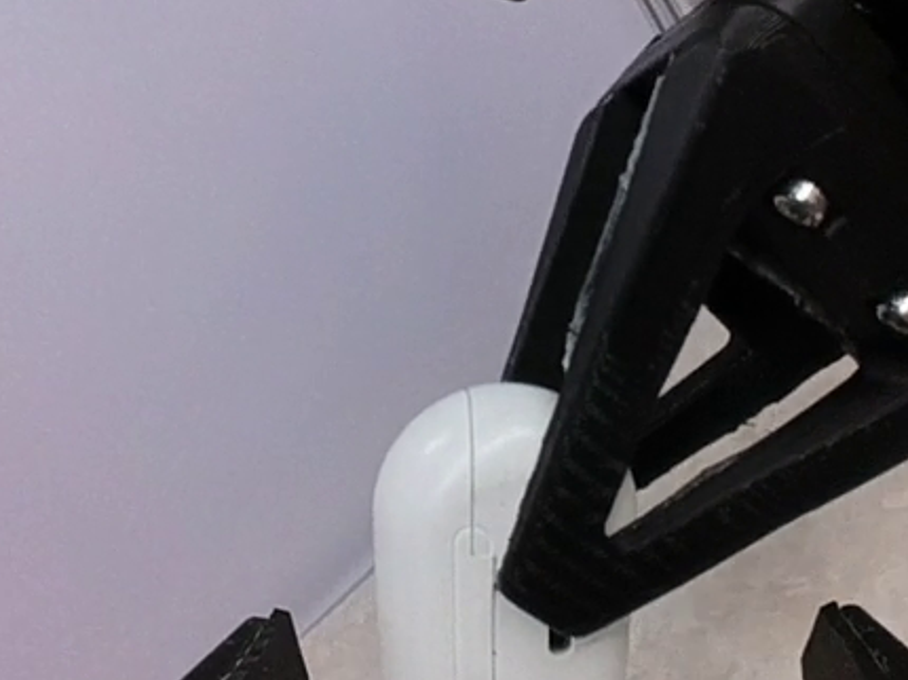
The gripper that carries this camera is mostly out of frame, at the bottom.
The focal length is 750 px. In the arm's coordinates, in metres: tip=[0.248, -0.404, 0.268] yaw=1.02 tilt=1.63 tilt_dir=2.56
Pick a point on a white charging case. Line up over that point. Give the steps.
White charging case: at (446, 592)
Going straight down, the gripper lands at: (552, 655)
Error right in the image ≈ -0.009 m
Error up in the image ≈ 0.005 m
Image right, in the arm's axes = (cos(yaw), sin(yaw)) = (cos(1.02), sin(1.02)) = (0.523, 0.852)
Image up, in the arm's axes = (-sin(yaw), cos(yaw)) = (-0.852, 0.523)
Move = error right × image right + error up × image up = -0.009 × (0.523, 0.852) + 0.005 × (-0.852, 0.523) = (-0.009, -0.005) m
New position = tip + move = (0.248, -0.404) + (-0.009, -0.005) = (0.239, -0.409) m
Length of the move = √((-0.009)² + (-0.005)²) = 0.010 m
Lined up already (within 0.02 m)? 0.010 < 0.02, so yes
